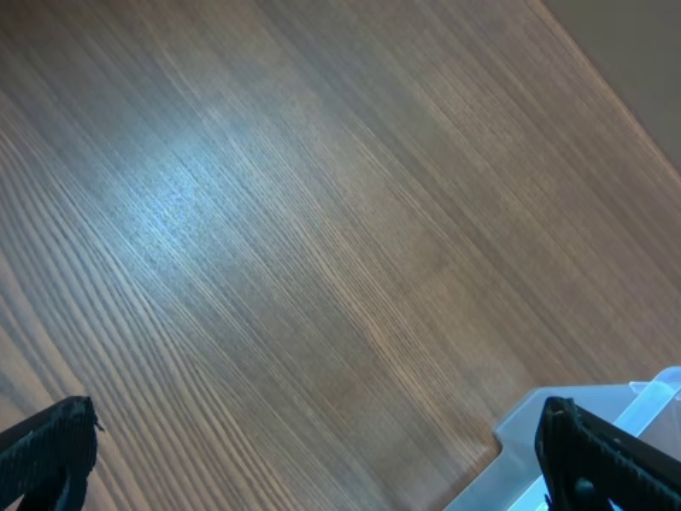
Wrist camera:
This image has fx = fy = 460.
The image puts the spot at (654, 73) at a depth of 0.51 metres.
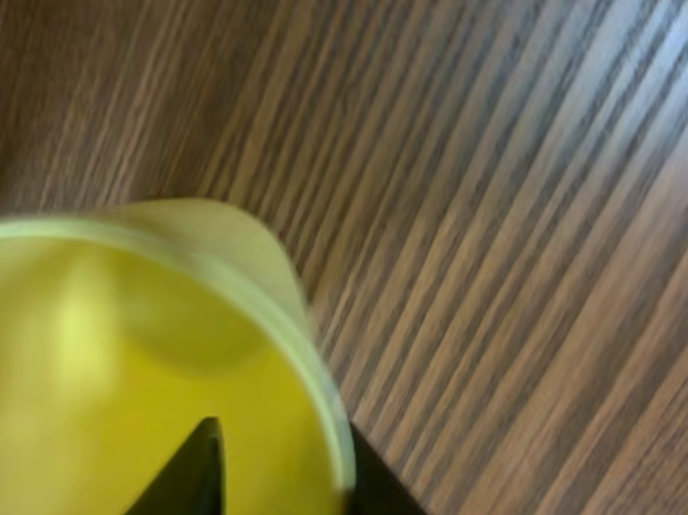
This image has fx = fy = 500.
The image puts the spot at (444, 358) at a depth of 0.16 metres.
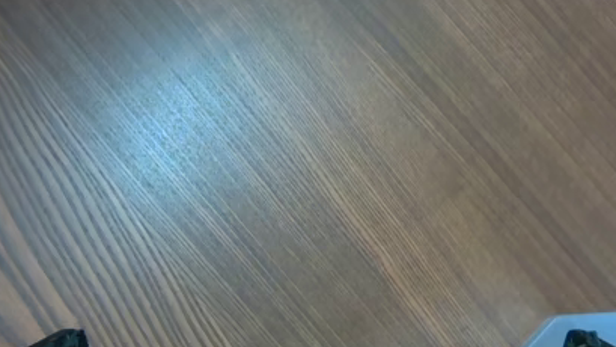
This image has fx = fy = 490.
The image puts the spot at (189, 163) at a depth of 0.37 metres.
